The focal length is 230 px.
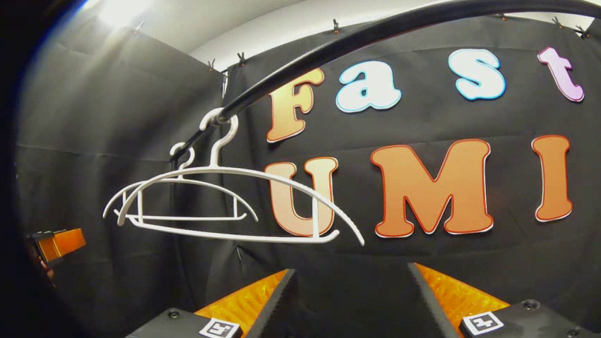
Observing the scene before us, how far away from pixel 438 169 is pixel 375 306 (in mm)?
506

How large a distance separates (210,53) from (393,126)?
188.6 cm

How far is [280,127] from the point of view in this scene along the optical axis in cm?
72.8

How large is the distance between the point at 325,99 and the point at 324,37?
0.331 metres

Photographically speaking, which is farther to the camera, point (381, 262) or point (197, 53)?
point (197, 53)

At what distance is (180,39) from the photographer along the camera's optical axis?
1.655m

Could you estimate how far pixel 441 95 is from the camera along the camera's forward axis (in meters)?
0.479

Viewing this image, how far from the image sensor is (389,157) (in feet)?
1.754

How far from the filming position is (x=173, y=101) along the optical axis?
0.754 meters

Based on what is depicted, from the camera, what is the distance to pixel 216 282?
77.2 cm

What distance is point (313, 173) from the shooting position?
640mm

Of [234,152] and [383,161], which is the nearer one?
[383,161]

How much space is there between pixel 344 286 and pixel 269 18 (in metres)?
2.067

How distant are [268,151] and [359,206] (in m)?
0.360

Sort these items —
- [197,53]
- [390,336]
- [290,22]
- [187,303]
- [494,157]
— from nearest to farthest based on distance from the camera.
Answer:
[494,157]
[390,336]
[187,303]
[290,22]
[197,53]

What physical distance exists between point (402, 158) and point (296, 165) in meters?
0.309

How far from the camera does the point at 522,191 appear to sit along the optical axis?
339mm

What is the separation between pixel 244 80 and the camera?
85.8 cm

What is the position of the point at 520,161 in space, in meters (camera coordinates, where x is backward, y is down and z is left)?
(-0.350, -0.027, -0.520)

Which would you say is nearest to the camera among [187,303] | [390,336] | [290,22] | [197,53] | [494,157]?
[494,157]

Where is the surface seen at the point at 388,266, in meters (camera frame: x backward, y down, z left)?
(-0.522, 0.302, -0.227)

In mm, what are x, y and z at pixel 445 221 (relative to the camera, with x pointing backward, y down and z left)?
(-446, 145, -344)

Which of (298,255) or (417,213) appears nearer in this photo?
(417,213)
